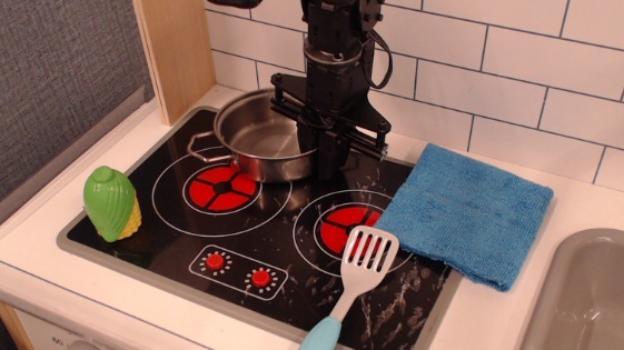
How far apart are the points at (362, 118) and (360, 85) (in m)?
0.03
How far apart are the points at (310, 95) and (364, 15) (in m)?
0.07
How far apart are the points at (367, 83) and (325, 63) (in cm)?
5.8
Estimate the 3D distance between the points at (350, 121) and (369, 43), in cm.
5.5
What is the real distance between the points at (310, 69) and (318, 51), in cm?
1.9
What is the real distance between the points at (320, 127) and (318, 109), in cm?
2.4
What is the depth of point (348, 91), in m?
0.47
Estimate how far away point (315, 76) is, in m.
0.47
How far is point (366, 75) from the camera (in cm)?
48.5
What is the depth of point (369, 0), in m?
0.43
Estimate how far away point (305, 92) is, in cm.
49.4
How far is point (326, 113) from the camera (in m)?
0.48
